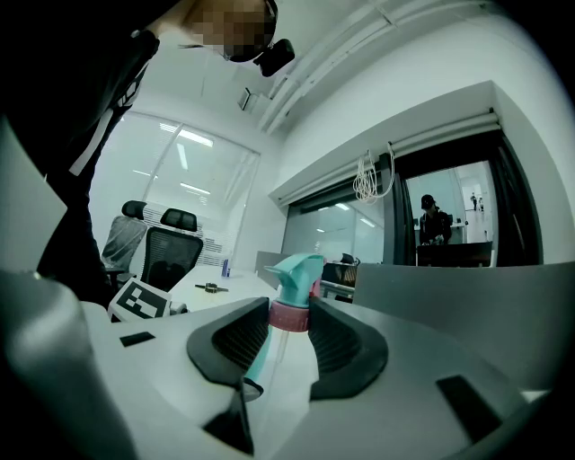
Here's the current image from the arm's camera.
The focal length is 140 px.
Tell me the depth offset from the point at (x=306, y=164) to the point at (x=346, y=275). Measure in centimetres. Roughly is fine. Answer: 21 centimetres
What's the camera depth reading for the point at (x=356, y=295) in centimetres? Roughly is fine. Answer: 37 centimetres
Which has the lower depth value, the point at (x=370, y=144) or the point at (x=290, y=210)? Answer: The point at (x=370, y=144)
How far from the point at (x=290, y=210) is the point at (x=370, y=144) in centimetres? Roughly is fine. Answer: 133 centimetres
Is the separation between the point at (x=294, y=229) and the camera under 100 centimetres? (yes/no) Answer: No
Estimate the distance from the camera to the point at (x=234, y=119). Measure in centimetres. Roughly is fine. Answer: 157 centimetres
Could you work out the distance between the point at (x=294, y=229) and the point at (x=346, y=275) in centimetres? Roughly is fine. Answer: 89 centimetres
